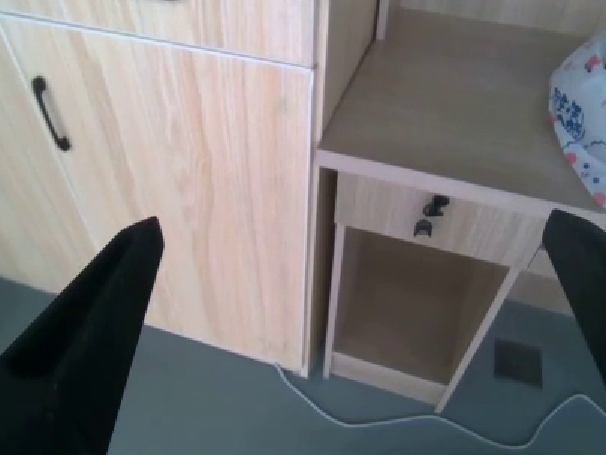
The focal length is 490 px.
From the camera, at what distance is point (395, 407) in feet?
3.476

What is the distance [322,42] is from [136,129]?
11.79 inches

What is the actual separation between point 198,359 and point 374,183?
0.685 metres

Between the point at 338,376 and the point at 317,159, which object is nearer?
the point at 317,159

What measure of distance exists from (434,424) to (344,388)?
204 mm

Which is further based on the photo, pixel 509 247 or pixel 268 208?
pixel 268 208

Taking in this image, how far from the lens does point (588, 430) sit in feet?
3.403

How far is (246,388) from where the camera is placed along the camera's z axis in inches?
42.49

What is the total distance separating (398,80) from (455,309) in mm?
565

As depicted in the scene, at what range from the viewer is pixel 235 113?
62.7cm

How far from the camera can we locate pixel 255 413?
1.042 metres

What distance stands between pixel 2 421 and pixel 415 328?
1045 millimetres

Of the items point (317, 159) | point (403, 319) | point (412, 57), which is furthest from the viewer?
point (403, 319)

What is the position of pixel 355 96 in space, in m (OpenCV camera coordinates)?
(0.073, -0.181, 0.705)

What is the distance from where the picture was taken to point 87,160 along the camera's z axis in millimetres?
774

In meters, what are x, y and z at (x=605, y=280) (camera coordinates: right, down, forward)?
(0.064, 0.011, 0.105)

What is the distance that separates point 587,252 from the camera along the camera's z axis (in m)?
0.112

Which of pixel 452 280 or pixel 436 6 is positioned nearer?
pixel 436 6

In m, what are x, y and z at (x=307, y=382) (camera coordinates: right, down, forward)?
(0.010, 0.348, 1.090)

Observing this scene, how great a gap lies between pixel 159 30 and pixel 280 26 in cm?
15.0

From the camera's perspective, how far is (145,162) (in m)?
0.736

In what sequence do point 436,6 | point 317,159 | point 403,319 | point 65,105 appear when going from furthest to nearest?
1. point 403,319
2. point 436,6
3. point 65,105
4. point 317,159

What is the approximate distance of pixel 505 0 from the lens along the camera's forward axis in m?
0.834
